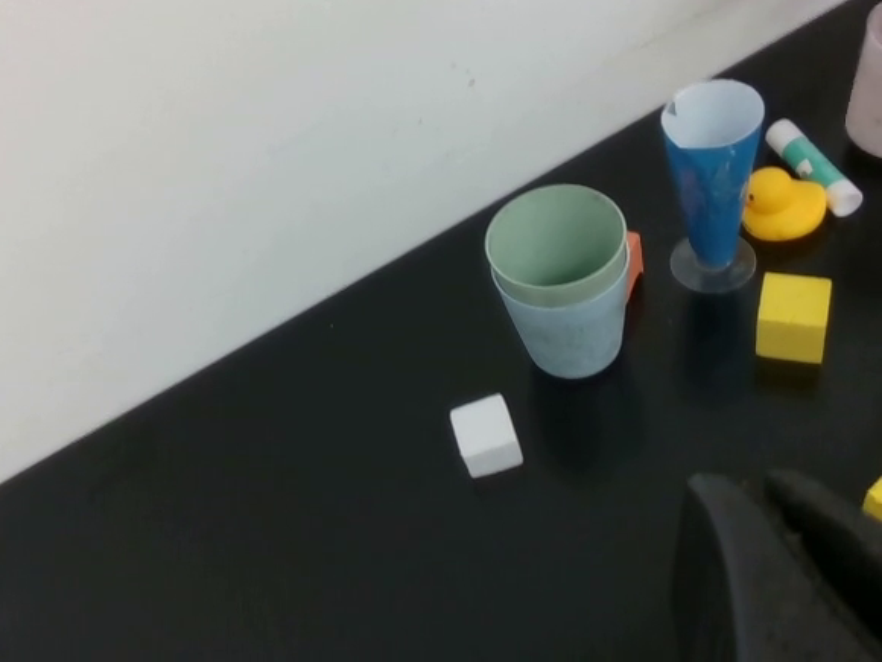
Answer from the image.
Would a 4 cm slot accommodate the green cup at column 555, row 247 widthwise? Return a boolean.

False

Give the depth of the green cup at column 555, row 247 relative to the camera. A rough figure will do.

57 cm.

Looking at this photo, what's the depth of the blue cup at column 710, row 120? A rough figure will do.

55 cm.

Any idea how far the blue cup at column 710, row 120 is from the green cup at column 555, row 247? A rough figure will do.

12 cm.

